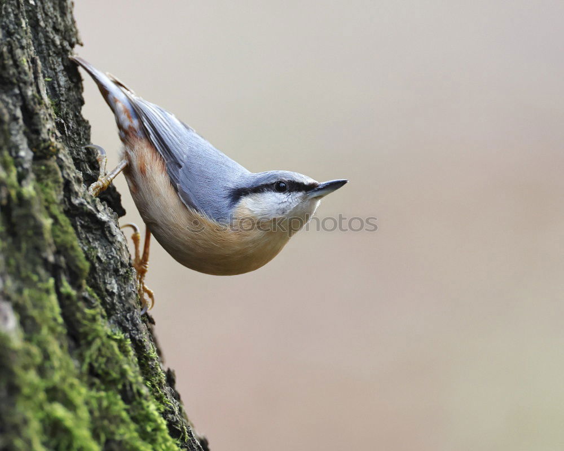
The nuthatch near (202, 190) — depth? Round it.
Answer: 33 centimetres
